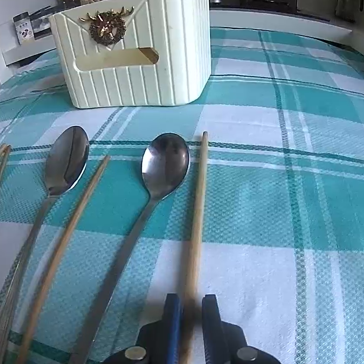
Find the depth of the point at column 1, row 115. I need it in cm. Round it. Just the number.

35

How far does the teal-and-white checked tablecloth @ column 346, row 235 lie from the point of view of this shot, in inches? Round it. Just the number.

6

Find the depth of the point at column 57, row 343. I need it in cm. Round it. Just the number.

11

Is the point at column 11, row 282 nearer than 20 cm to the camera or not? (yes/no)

yes

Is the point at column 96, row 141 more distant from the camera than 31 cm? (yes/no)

no

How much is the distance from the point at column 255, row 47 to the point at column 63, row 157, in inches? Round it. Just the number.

17

